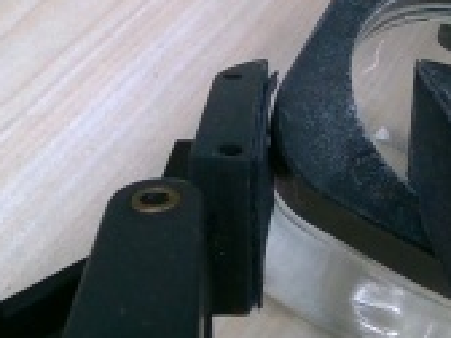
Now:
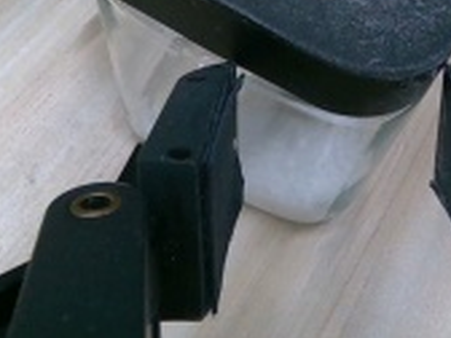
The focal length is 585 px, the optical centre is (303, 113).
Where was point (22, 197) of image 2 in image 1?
hidden
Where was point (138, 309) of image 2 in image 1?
on the gripper
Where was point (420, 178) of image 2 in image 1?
out of view
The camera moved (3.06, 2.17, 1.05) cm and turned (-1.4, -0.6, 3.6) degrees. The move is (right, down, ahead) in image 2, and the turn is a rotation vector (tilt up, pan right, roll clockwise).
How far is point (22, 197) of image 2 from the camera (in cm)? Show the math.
Match in image 1: hidden, so can't triangulate
Depth by eye ≈ 15.5 cm
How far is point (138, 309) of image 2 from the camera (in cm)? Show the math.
Match in image 1: it moves with the camera, so can't triangulate
Depth by eye ≈ 5.6 cm
